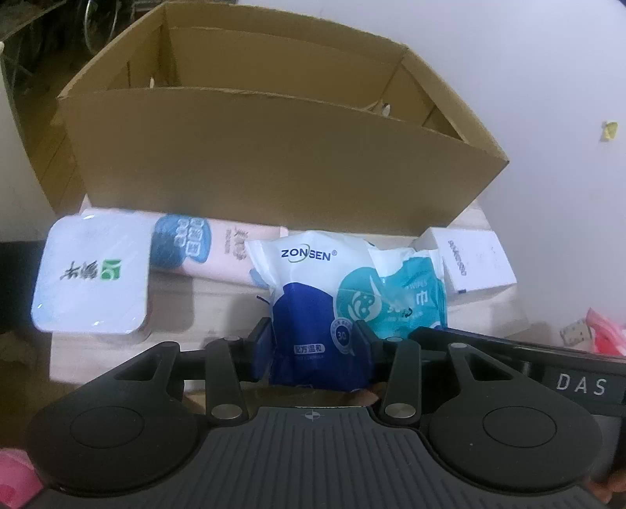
(1) What's the depth of the point at (248, 305) in this frame? Round it.
Solution: about 0.19 m
(2) Tell me how far into the scene the point at (392, 158) sits, measured from the camera. Round it.
Solution: about 0.17 m
(3) am i right that the point at (239, 11) is further from camera than the point at (402, 390)
(Y/N)
Solution: Y
(4) Give me the depth of the point at (339, 113). Round it.
Solution: about 0.14 m
(5) How far back from the lens is the point at (161, 141)? Round it.
Solution: about 0.13 m
